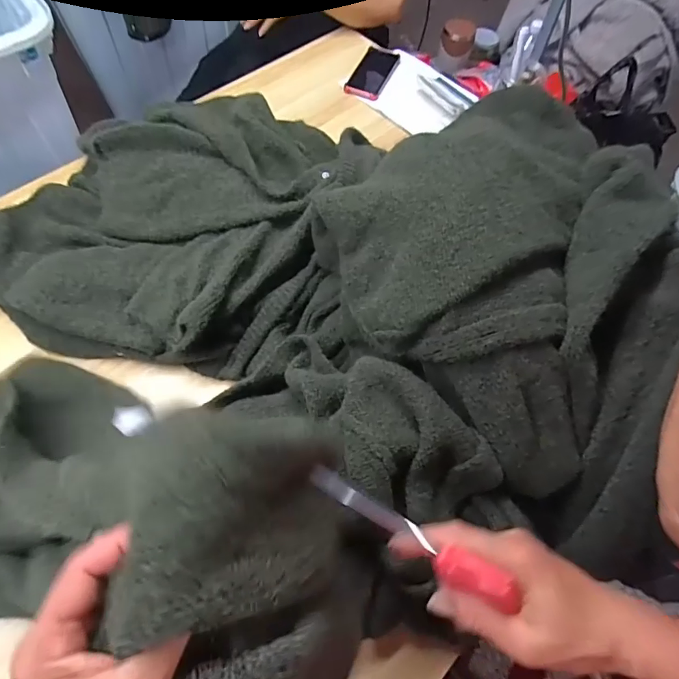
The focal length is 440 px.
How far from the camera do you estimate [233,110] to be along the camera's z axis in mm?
774

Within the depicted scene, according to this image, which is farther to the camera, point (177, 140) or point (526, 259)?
point (177, 140)

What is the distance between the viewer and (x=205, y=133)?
2.439ft

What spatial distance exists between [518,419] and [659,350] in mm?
187

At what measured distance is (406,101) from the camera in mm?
934

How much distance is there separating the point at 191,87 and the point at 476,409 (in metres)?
1.139

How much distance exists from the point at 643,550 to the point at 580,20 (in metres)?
1.210

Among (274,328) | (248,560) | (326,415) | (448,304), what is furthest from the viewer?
(274,328)

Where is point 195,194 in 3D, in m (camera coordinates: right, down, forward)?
(-0.235, -0.237, 0.717)

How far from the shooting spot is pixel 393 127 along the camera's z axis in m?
0.904

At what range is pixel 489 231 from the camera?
0.470 m

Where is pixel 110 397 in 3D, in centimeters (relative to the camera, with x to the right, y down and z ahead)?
(-30.8, 7.8, 59.2)

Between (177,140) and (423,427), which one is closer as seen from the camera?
(423,427)

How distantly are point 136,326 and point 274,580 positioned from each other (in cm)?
50.2

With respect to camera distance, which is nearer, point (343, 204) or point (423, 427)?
point (423, 427)

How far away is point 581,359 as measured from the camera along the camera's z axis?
463 millimetres

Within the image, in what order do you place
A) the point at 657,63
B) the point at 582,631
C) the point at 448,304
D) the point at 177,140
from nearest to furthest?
the point at 582,631 → the point at 448,304 → the point at 177,140 → the point at 657,63

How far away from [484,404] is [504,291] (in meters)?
0.123

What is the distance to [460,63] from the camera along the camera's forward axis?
1.241 m

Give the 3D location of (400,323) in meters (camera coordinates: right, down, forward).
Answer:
(0.069, -0.018, 0.493)

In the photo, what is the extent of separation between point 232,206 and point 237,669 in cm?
62.6

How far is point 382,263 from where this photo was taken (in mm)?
534

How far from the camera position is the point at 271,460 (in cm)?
23.0
